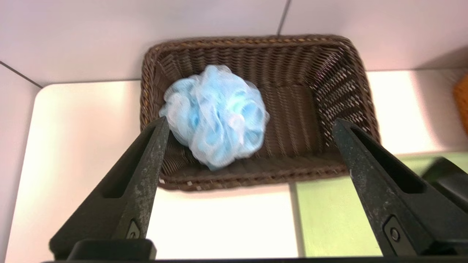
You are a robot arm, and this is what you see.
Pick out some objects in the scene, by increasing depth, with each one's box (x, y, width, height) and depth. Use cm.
blue mesh bath sponge: [159, 65, 110, 105], 29.6 cm
green mat: [296, 153, 172, 104], 36.2 cm
orange object: [453, 74, 15, 60], 41.8 cm
brown wicker basket: [140, 35, 240, 156], 41.9 cm

